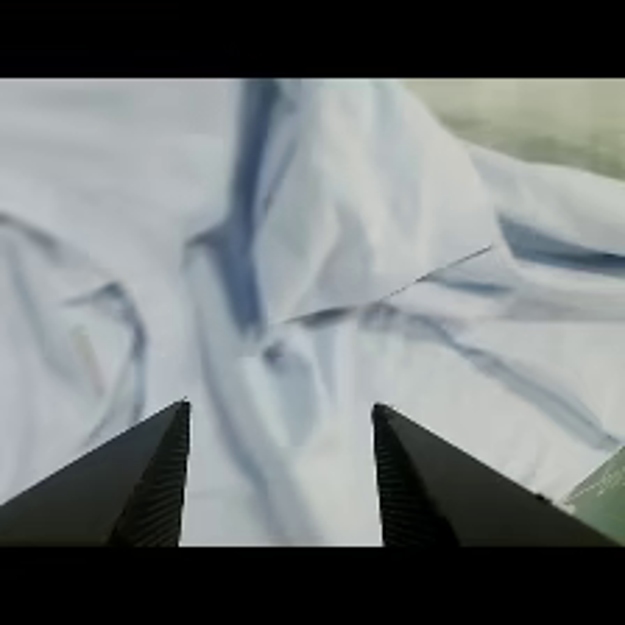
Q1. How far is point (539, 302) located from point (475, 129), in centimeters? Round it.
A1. roughly 14 cm

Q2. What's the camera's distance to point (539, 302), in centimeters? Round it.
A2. roughly 46 cm

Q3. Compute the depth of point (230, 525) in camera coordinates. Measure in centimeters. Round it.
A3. roughly 36 cm

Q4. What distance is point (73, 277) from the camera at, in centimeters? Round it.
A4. roughly 28 cm

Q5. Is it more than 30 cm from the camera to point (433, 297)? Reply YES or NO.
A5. YES

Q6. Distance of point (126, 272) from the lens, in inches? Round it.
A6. roughly 12 in

